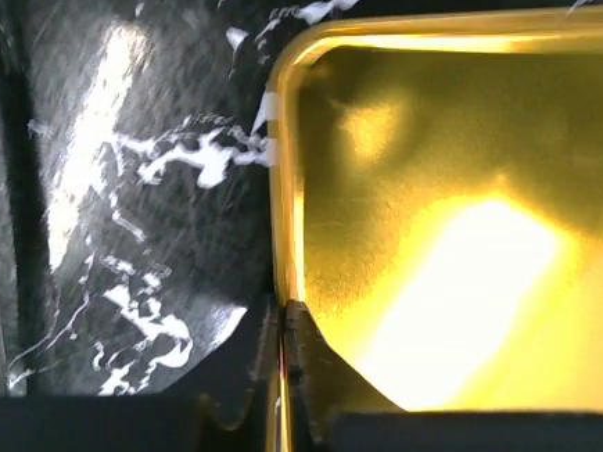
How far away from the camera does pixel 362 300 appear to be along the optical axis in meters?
0.15

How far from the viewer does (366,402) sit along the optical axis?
0.08m

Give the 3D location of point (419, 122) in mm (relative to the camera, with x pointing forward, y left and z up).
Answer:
(136, -29, 26)

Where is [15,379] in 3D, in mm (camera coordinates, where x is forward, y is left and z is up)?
(155, 84, -45)

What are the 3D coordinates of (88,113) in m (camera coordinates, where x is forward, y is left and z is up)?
(0.129, 0.051, 0.027)

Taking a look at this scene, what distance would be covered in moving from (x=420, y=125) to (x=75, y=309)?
105 mm

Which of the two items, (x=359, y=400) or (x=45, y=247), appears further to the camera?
(x=45, y=247)

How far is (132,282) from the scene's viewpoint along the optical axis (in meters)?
0.15

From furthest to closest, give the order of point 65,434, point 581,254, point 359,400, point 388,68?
point 581,254 > point 388,68 > point 359,400 > point 65,434

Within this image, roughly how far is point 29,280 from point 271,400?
0.310ft

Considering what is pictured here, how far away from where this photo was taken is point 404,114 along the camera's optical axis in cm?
13.5

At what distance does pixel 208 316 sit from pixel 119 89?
0.07m

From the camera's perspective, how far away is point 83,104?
12.8cm

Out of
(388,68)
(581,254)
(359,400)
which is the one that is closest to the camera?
(359,400)

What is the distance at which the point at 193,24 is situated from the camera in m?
0.12

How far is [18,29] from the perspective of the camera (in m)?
0.12

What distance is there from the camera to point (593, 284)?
0.15 meters

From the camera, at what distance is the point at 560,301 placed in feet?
0.51

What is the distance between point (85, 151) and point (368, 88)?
71 mm

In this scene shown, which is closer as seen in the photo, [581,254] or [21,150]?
[21,150]

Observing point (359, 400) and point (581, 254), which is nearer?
point (359, 400)

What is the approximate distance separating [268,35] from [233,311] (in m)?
0.07

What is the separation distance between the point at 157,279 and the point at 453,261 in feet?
0.27
